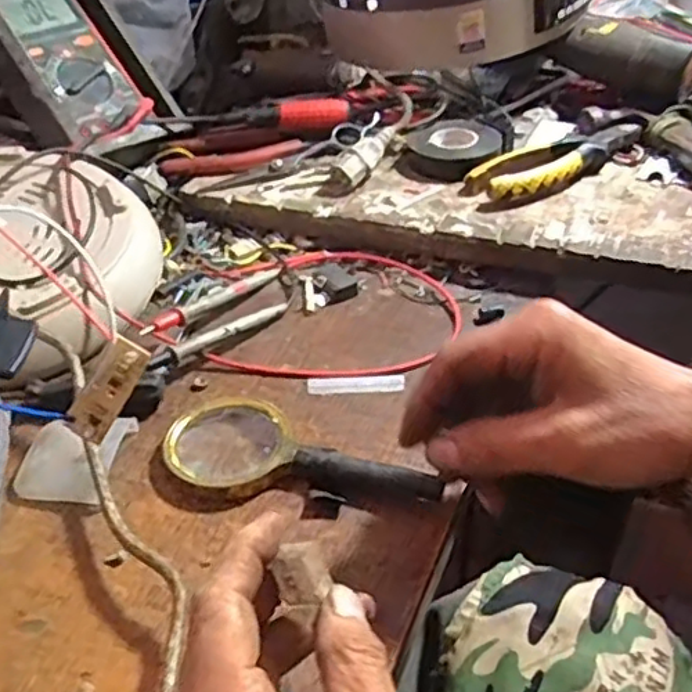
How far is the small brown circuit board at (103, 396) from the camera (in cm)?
33.0
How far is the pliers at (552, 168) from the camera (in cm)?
60.6
